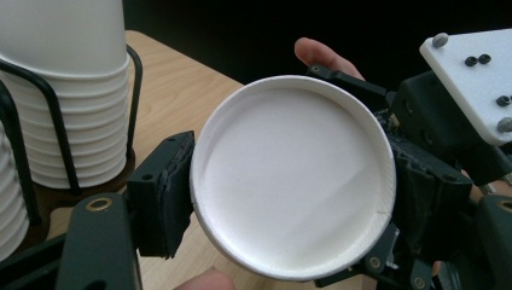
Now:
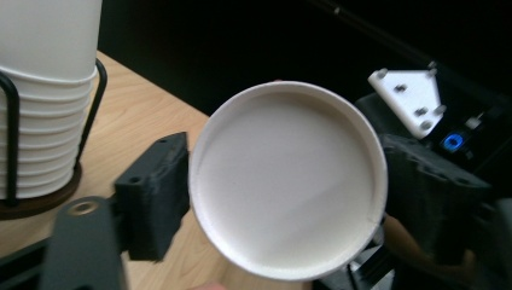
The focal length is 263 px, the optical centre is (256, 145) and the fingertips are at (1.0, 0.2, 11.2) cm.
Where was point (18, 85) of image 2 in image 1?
[54, 85]
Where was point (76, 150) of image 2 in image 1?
[125, 140]
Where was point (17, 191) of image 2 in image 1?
[78, 181]
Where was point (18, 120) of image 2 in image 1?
[62, 118]
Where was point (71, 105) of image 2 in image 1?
[110, 98]
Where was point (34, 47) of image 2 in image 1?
[61, 46]
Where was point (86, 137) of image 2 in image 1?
[133, 126]
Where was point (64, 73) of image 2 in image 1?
[95, 68]
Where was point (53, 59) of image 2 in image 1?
[81, 55]
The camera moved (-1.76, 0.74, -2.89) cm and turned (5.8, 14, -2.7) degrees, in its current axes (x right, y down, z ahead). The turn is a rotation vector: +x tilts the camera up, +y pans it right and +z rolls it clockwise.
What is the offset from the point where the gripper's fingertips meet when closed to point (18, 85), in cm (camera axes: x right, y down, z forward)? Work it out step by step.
Match in image 1: (54, 85)
Lens distortion: small
Without the rotation = (54, 85) rotated by (-5.8, -14, 2.7) degrees = (-64, 87)
Disparity in x = -64 − 18 = -82 px
Pixels from centre = -64 − 256 = -320 px
Depth = (focal length × move right − pixels from centre × move ahead) / disparity = (263 × (-1.76) − (-320) × (-2.89)) / (-82) = (-462.88 − 924.8) / (-82) = -1387.68 / (-82) = 16.9 cm
Right of the camera = (x − centre x) × depth / focal length = (18 − 256) × 16.9 / 263 = -15.3 cm
Down from the camera = (y − centre y) × depth / focal length = (85 − 145) × 16.9 / 263 = -3.9 cm
Offset = (right, down, depth) − fingertips = (-15.3, -3.9, 16.9) − (1.0, 0.2, 11.2) = (-16.3, -4.1, 5.7) cm
Would the fingertips close on that exact spot? no
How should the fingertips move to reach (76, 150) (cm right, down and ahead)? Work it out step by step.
Match in image 1: (125, 140)
Lens distortion: small
Without the rotation = (125, 140) rotated by (-5.8, -14, 2.7) degrees = (31, 159)
Disparity in x = 31 − 76 = -45 px
Pixels from centre = 31 − 256 = -225 px
Depth = (focal length × move right − pixels from centre × move ahead) / disparity = (263 × (-1.76) − (-225) × (-2.89)) / (-45) = (-462.88 − 650.25) / (-45) = -1113.13 / (-45) = 24.7 cm
Right of the camera = (x − centre x) × depth / focal length = (76 − 256) × 24.7 / 263 = -16.9 cm
Down from the camera = (y − centre y) × depth / focal length = (150 − 145) × 24.7 / 263 = 0.5 cm
Offset = (right, down, depth) − fingertips = (-16.9, 0.5, 24.7) − (1.0, 0.2, 11.2) = (-17.9, 0.3, 13.5) cm
Would the fingertips close on that exact spot? no
